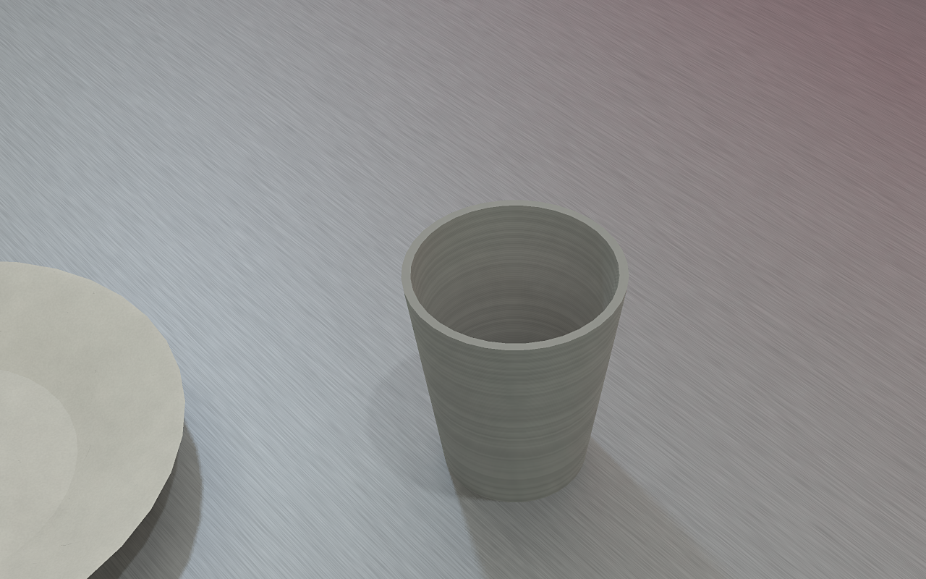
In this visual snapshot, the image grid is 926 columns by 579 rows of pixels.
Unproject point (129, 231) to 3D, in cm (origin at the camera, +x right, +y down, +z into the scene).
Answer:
(-14.2, -2.5, 62.8)

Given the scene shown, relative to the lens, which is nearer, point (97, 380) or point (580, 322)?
point (580, 322)

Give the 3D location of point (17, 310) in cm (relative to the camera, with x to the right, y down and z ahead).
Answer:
(-17.3, 0.8, 57.1)

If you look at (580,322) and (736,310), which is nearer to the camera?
(580,322)

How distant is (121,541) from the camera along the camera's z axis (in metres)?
0.476

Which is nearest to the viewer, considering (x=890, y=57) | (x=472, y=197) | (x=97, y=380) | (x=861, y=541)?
(x=861, y=541)

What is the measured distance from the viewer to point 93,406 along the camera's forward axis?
54.0 centimetres

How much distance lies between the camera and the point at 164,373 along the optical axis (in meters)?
0.534

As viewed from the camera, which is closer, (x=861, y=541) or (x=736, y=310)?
(x=861, y=541)

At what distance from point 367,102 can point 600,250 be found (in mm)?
237

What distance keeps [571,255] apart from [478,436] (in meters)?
0.070

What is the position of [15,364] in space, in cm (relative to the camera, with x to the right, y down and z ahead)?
(-17.1, 2.9, 56.1)

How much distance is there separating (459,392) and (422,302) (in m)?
0.036

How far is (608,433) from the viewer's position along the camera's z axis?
0.535 meters

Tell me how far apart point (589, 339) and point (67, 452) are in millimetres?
200

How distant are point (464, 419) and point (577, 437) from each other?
0.042m

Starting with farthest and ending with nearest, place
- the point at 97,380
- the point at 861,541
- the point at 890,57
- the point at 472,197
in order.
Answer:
the point at 890,57
the point at 472,197
the point at 97,380
the point at 861,541

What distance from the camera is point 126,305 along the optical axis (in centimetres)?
56.0

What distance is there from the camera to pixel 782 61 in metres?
0.712

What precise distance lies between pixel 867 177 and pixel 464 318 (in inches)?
8.81

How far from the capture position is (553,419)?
0.478 metres

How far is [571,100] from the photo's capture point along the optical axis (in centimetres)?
69.2

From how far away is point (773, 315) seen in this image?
1.900 feet
